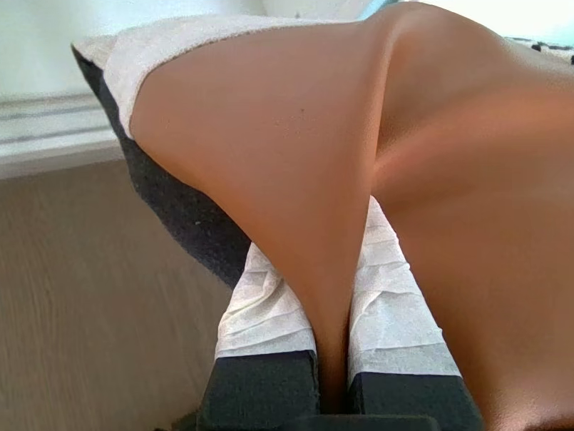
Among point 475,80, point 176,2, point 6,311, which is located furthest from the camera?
point 176,2

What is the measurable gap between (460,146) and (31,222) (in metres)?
0.719

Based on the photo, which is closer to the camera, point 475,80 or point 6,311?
point 475,80

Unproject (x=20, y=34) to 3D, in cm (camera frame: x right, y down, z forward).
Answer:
(-46.1, -31.2, 78.6)

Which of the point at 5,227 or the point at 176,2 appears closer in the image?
the point at 5,227

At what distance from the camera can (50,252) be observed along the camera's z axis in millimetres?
724

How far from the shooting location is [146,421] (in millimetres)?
741

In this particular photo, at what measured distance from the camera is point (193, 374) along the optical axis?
0.803m

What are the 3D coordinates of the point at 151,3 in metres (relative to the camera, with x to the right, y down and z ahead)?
(-0.277, -0.431, 0.939)

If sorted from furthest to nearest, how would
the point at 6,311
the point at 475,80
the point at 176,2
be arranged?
the point at 176,2 → the point at 6,311 → the point at 475,80

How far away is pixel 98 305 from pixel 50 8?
54.3cm

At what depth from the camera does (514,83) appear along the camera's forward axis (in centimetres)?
16.0

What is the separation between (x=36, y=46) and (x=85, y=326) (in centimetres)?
48.9

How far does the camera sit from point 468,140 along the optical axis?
0.156 m

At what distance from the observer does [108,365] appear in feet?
2.422

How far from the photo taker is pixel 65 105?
788mm

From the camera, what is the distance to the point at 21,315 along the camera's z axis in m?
0.697

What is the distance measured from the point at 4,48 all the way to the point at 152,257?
1.410 ft

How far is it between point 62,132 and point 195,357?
448 millimetres

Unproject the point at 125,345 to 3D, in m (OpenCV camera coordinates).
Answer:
(-0.270, 0.216, 0.763)

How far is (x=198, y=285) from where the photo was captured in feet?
2.810

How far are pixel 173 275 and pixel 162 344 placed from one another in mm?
122

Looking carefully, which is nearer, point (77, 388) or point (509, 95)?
point (509, 95)
